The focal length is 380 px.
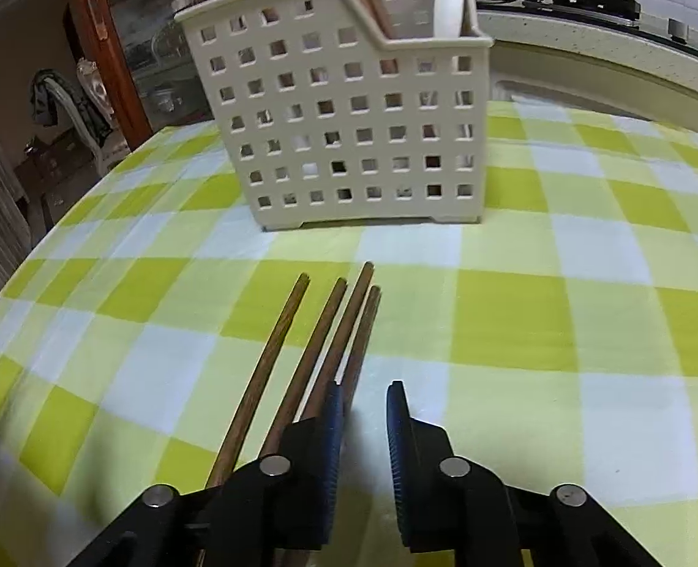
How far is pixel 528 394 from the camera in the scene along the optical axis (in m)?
0.13

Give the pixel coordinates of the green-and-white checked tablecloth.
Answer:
(605, 327)

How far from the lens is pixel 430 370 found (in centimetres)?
15.2

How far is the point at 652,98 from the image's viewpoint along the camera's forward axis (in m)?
0.32

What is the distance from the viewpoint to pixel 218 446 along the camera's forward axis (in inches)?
5.58

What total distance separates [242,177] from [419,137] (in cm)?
10.5

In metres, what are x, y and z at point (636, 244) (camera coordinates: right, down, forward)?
(0.174, -0.027, 0.181)

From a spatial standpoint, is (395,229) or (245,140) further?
(395,229)

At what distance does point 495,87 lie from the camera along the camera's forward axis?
1.596ft

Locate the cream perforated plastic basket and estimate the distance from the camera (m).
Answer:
[342, 125], 0.182 m

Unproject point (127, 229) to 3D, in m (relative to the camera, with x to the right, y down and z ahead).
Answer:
(-0.201, -0.051, 0.300)

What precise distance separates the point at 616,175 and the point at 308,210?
0.24 metres

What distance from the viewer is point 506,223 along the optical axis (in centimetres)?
21.1

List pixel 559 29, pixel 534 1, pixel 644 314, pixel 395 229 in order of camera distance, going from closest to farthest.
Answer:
pixel 644 314 → pixel 395 229 → pixel 559 29 → pixel 534 1

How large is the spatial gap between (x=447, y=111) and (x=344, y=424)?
15.0 cm

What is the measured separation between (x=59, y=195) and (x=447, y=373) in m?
4.46

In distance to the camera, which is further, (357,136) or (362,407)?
(357,136)

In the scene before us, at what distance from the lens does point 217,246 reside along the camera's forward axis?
24.6 cm

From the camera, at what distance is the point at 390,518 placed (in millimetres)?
111
